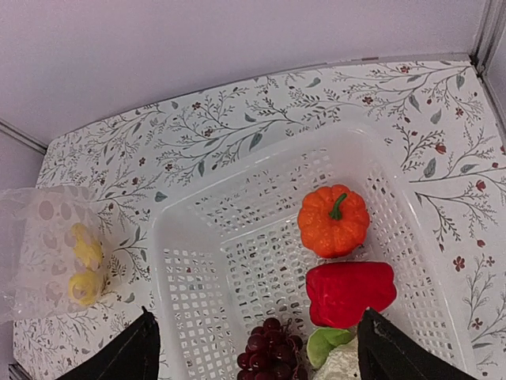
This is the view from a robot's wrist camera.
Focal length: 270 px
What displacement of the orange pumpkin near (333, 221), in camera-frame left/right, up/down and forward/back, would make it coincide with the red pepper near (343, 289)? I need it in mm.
right: 2; down: 59; back: 36
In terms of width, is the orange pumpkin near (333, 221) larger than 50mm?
Yes
